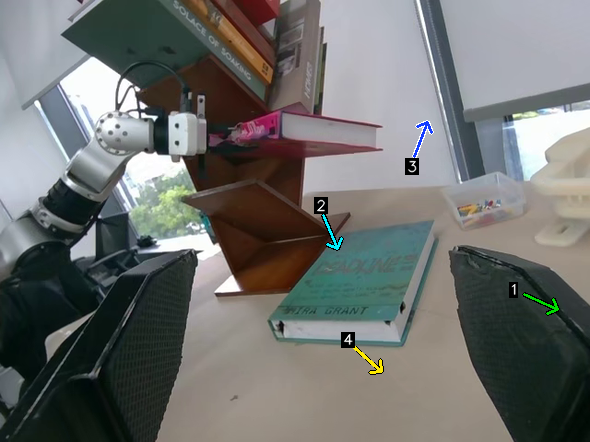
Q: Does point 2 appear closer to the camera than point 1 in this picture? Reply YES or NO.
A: NO
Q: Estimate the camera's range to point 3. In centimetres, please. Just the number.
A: 89.0
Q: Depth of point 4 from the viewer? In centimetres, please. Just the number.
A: 34.4
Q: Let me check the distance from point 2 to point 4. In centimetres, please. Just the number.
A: 24.7
